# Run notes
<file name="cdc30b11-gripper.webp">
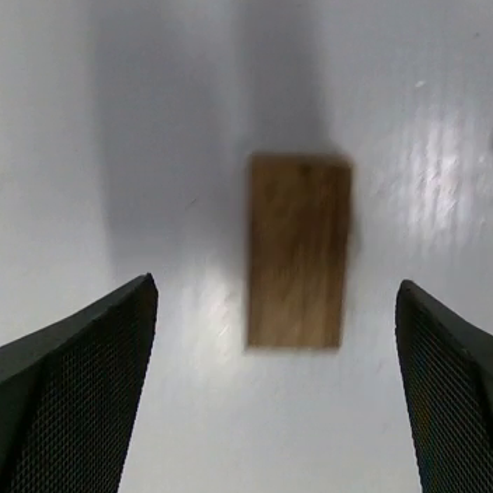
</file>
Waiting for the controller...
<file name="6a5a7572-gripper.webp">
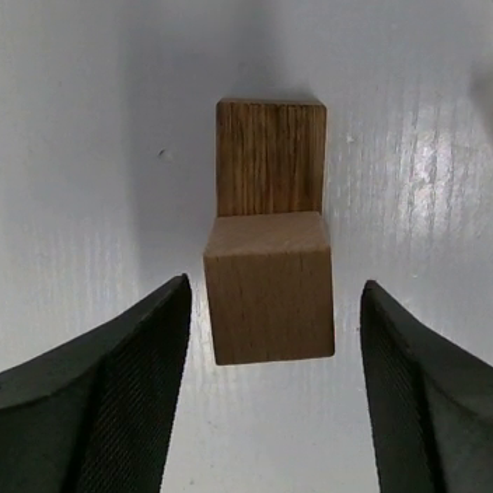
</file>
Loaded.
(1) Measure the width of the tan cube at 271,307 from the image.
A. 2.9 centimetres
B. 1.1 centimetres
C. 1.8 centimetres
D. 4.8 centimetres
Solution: A.
